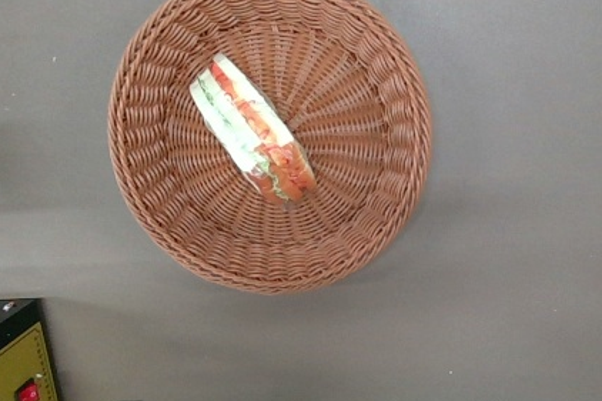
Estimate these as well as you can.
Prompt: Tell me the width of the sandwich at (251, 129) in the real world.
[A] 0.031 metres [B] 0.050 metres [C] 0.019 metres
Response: B

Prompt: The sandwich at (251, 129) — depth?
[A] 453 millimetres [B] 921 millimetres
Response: A

